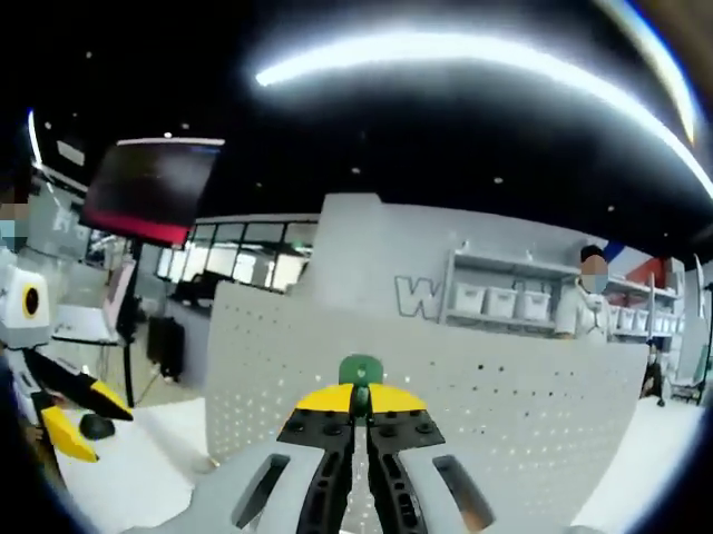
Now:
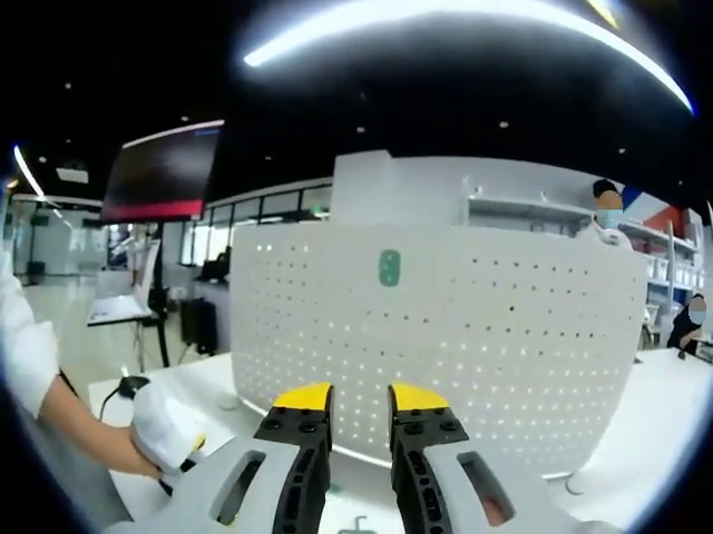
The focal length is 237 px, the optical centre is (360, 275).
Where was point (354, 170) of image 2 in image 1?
[343, 211]
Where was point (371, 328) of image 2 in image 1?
hidden
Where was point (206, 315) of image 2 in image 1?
[175, 338]
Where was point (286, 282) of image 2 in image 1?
[282, 362]
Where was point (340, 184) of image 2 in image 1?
[327, 222]
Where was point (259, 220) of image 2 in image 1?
[239, 245]
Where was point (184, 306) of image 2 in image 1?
[153, 322]
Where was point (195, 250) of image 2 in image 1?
[172, 265]
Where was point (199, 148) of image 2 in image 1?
[195, 166]
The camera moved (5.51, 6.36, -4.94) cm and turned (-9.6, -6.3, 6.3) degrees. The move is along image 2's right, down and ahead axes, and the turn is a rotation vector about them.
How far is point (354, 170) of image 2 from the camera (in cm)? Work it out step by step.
Match in image 1: (343, 211)
Lens distortion: too large to triangulate
Depth by eye ≈ 298.7 cm
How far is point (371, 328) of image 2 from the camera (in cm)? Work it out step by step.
Match in image 1: hidden, so can't triangulate
Depth by eye ≈ 30.1 cm
